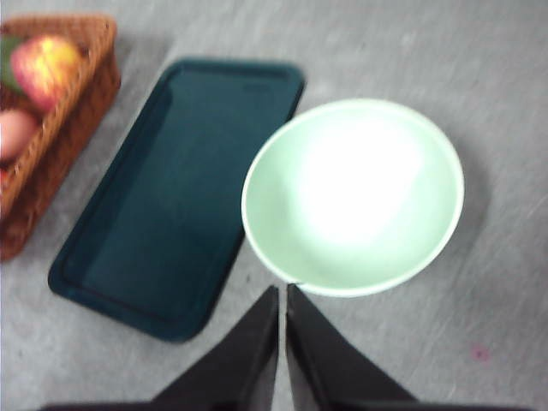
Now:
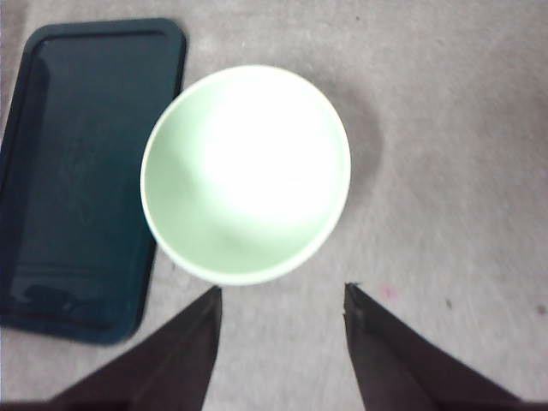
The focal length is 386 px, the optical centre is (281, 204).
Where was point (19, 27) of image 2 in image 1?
[162, 55]
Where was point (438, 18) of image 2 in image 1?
out of view
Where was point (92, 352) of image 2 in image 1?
[149, 345]
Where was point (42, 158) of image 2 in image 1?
[154, 160]
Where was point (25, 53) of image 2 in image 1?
[162, 76]
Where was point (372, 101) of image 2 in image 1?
[483, 156]
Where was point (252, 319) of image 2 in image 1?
hidden
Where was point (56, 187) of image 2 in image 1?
[159, 186]
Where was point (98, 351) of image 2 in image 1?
[155, 346]
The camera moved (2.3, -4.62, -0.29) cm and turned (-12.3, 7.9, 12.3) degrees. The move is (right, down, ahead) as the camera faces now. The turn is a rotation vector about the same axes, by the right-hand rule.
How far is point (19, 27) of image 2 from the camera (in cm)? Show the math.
Same point in image 1: (162, 55)
Lens distortion: small
Corrected for the turn = (162, 55) rotated by (12.3, -7.9, -12.3) degrees = (38, -22)
Shift in y = -22 - 27 = -49 px
Pixels from centre = -22 - 204 = -226 px
Depth = (focal length * move down - pixels from centre * move ahead) / shift = (386 * (-4.62) - (-226) * (-0.29)) / (-49) = (-1783.32 - 65.54) / (-49) = -1848.86 / (-49) = 37.7 cm
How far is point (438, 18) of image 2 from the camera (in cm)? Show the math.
Same point in image 1: out of view, so can't triangulate
Depth by eye ~ 28.8 cm
